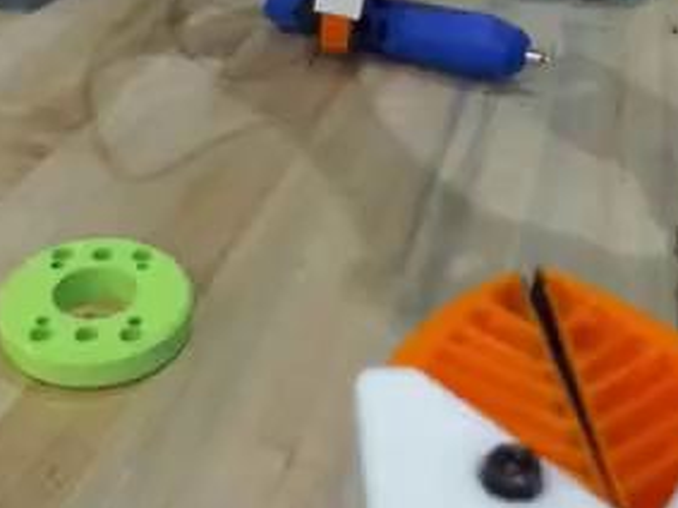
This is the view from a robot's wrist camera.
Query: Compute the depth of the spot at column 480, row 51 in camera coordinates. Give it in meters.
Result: 0.629 m
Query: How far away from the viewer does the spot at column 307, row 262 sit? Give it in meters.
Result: 0.462 m
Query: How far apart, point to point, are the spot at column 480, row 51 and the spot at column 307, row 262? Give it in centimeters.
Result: 25.3 cm
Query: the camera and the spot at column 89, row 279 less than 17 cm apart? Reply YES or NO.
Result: NO
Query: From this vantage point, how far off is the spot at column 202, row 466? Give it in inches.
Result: 13.8 in
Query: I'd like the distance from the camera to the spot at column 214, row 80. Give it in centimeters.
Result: 62.2 cm
